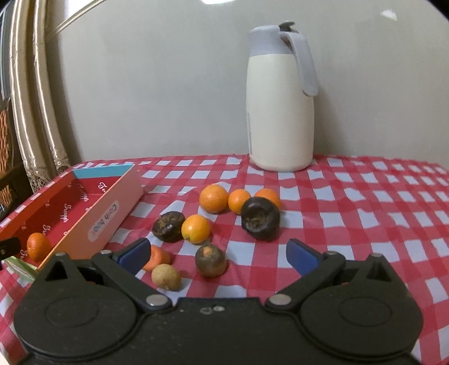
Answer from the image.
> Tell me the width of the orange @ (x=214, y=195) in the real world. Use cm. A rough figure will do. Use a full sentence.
The breadth of the orange @ (x=214, y=195) is about 4 cm.
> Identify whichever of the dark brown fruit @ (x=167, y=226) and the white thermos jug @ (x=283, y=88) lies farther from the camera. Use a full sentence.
Checking the dark brown fruit @ (x=167, y=226) against the white thermos jug @ (x=283, y=88), the farther from the camera turns out to be the white thermos jug.
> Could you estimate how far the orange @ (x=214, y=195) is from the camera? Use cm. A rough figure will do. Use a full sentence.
The camera is separated from the orange @ (x=214, y=195) by 27 cm.
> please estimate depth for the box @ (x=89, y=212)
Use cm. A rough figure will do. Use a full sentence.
Looking through the camera, the box @ (x=89, y=212) is about 21 cm away.
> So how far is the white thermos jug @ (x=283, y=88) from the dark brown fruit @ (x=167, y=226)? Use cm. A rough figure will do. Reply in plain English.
Straight-line distance, the white thermos jug @ (x=283, y=88) to the dark brown fruit @ (x=167, y=226): 26 cm.
